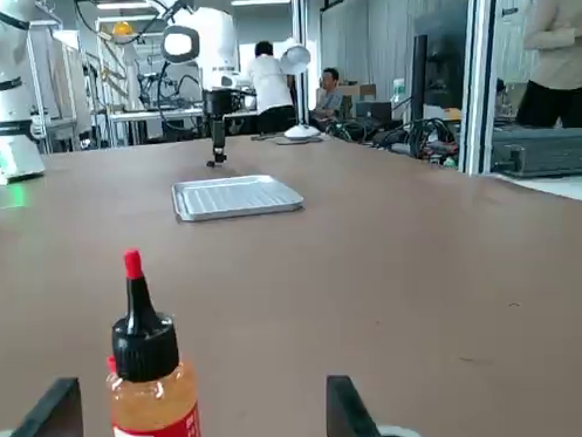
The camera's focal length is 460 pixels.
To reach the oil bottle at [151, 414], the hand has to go left.
